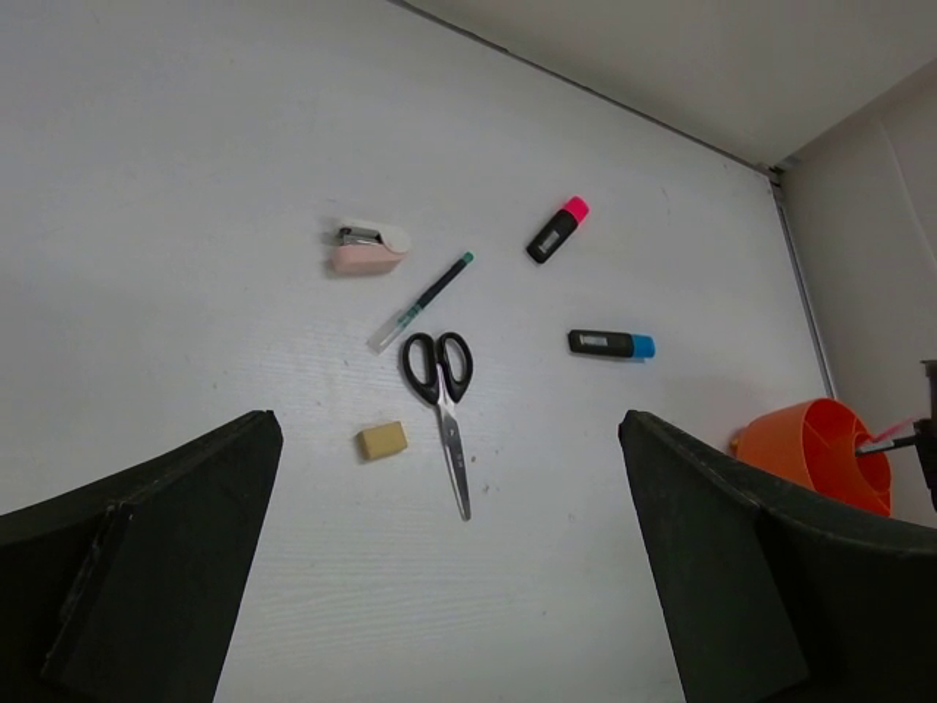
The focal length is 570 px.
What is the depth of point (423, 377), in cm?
47.7
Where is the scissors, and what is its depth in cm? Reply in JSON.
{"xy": [441, 388], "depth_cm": 47.9}
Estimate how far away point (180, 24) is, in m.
0.474
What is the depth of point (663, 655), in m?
0.507
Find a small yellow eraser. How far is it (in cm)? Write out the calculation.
Pixel: (385, 440)
Edges: (360, 447), (404, 434)
Apparent size = √((404 − 360)² + (447 − 434)²) = 46 px
True size ≈ 3.4 cm
Distance = focal length × true size ÷ apparent size = 570 × 3.4 ÷ 46 = 42.1 cm
